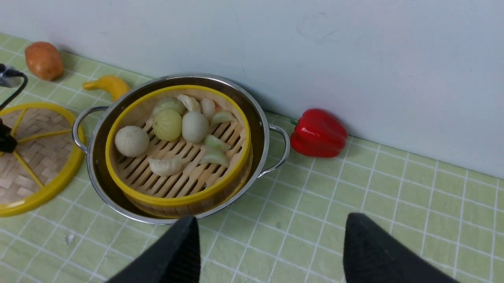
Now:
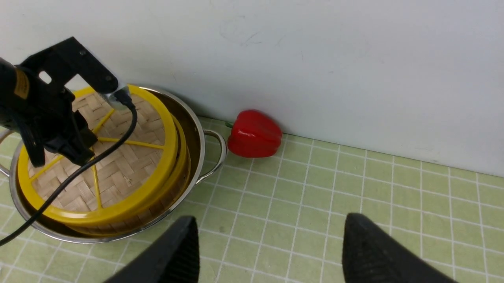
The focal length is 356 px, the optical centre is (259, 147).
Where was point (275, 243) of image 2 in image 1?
[332, 247]
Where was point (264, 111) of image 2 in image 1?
[330, 111]
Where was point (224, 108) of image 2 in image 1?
[290, 104]
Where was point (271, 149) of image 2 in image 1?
[334, 151]
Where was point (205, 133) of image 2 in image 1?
[270, 128]
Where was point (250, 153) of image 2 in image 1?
[313, 152]
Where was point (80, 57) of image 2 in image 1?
moved
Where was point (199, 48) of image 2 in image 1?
[274, 43]
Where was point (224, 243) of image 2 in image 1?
[280, 240]
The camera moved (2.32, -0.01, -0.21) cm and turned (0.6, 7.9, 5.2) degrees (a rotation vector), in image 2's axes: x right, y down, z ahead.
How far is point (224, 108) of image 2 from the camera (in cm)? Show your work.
Match in image 1: (290, 104)
Lens distortion: small
Without the rotation = (290, 104) rotated by (-0.6, -7.9, -5.2) degrees = (237, 107)
Parallax in x = 237 - 224 = 13 px
Pixels from centre = 237 - 259 = -22 px
Depth = (focal length * move right - pixels from centre * move ahead) / parallax = (356 * 2.32 - (-22) * (-0.21)) / 13 = (825.92 - 4.62) / 13 = 821.3 / 13 = 63.2 cm
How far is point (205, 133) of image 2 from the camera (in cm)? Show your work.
Match in image 1: (270, 128)
Lens distortion: small
Without the rotation = (270, 128) rotated by (-0.6, -7.9, -5.2) degrees = (219, 133)
Parallax in x = 219 - 205 = 14 px
Pixels from centre = 219 - 259 = -40 px
Depth = (focal length * move right - pixels from centre * move ahead) / parallax = (356 * 2.32 - (-40) * (-0.21)) / 14 = (825.92 - 8.4) / 14 = 817.52 / 14 = 58.4 cm
